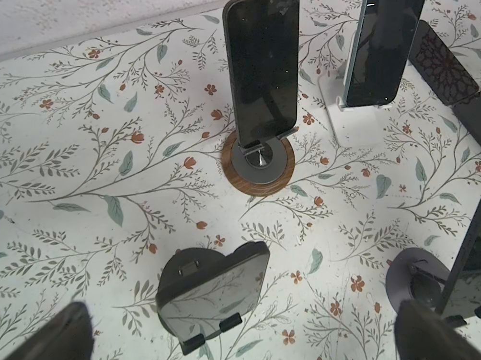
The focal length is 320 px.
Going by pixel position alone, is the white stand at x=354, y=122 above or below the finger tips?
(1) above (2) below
1
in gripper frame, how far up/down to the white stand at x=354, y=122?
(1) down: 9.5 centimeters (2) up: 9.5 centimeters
1
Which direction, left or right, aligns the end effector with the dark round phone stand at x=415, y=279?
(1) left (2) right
2
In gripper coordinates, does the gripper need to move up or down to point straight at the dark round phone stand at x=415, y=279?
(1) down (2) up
1
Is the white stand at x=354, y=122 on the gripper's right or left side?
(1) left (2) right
2
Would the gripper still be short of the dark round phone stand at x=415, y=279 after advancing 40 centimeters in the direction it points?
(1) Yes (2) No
2
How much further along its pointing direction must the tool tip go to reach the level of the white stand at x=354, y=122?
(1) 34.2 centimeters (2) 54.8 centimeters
1
